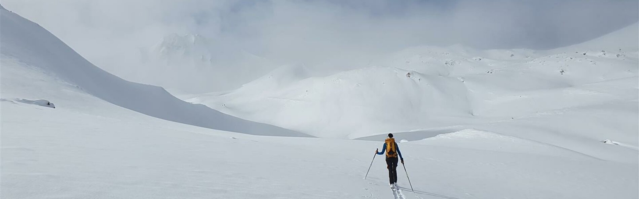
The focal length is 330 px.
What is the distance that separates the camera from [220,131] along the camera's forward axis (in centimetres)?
2445

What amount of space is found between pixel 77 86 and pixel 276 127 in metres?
34.7

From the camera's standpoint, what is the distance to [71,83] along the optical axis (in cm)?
3484

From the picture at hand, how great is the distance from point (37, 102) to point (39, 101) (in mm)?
302

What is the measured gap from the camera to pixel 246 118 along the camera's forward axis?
7331 cm

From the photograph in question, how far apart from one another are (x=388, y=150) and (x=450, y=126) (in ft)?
135

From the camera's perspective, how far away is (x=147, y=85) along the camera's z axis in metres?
56.2

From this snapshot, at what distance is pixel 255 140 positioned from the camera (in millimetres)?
18672

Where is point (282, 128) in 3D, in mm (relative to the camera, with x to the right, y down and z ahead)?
(-7150, 5630, 63531)

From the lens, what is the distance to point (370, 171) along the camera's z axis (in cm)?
1233

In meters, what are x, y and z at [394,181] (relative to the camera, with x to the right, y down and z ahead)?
(2.30, 2.53, 10.16)

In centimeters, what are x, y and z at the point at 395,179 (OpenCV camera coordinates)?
(232, 246, 1014)

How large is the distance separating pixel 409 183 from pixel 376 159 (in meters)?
5.16

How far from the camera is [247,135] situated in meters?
23.4

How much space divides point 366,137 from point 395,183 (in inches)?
1377

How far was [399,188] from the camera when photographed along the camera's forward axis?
10.0m

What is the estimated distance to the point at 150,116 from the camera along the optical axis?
30781 mm
